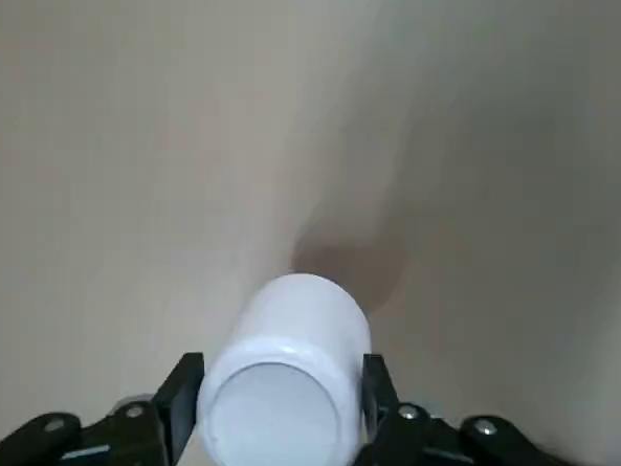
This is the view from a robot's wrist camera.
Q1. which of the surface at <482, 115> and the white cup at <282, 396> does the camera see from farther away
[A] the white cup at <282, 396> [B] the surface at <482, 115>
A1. [B] the surface at <482, 115>

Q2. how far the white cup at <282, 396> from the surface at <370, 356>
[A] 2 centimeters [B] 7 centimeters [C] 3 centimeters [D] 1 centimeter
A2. [C] 3 centimeters

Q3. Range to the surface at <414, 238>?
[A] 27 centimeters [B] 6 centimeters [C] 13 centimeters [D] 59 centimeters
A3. [A] 27 centimeters

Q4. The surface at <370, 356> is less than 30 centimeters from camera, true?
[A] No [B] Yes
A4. [B] Yes

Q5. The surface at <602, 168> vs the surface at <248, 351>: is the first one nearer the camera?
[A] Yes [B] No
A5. [B] No

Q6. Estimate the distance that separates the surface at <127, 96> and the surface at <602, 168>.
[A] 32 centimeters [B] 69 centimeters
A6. [A] 32 centimeters

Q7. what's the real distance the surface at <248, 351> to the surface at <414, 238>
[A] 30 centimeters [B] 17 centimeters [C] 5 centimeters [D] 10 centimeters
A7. [B] 17 centimeters

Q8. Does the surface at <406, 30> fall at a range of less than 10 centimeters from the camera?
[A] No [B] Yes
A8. [A] No

